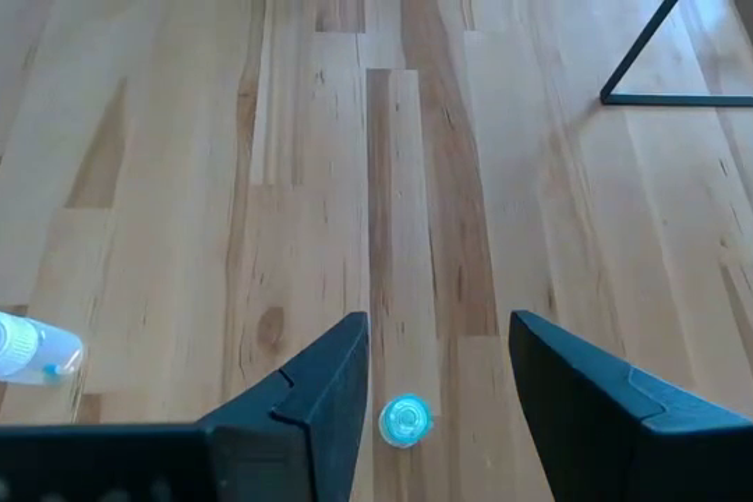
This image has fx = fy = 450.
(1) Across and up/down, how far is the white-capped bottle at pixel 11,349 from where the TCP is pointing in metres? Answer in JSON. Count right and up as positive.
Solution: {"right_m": -0.210, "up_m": -0.071}
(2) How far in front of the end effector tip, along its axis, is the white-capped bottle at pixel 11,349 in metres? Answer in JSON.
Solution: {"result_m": 0.100}
